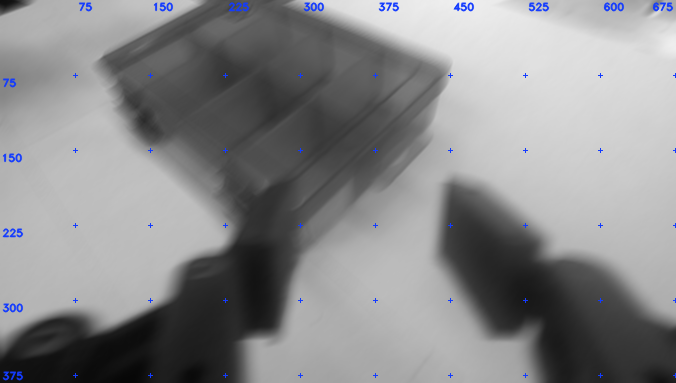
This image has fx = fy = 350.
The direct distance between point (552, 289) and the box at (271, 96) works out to 0.209 m.
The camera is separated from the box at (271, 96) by 0.236 m.
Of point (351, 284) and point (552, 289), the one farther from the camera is point (351, 284).
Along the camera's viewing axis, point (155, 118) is 0.220 m out.
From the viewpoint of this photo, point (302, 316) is 0.173 m away.
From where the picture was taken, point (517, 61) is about 0.276 m away.
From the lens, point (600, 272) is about 0.068 m away.
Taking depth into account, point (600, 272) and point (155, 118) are 0.235 m apart.
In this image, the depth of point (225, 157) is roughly 0.176 m.
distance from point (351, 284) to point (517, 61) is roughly 0.226 m
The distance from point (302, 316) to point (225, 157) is 0.089 m.
